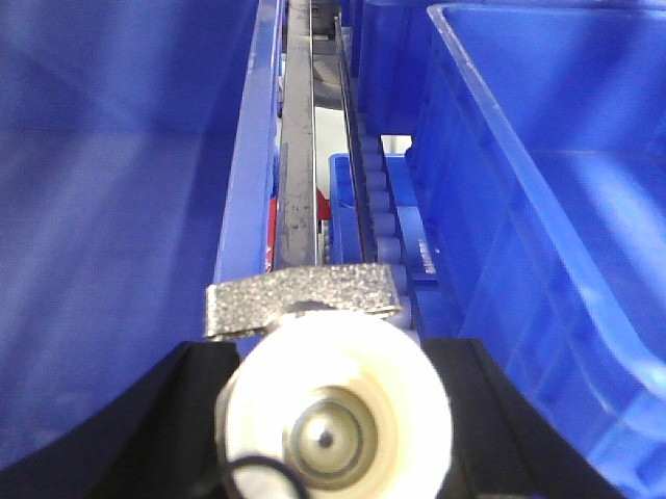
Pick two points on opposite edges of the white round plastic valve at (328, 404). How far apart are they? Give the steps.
Real size ≈ 3.7 cm
Opposite edges: (218, 404), (447, 404)
Size in the image = 447 − 218 = 229 px
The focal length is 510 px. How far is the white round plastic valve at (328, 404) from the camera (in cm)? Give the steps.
Depth = focal length × real size ÷ size in the image = 510 × 3.7 ÷ 229 = 8.2 cm
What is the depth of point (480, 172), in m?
0.35
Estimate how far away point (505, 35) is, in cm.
50.0
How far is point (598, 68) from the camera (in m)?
0.53
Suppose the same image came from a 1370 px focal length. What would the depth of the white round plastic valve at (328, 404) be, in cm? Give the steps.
Depth = focal length × real size ÷ size in the image = 1370 × 3.7 ÷ 229 = 22.1 cm
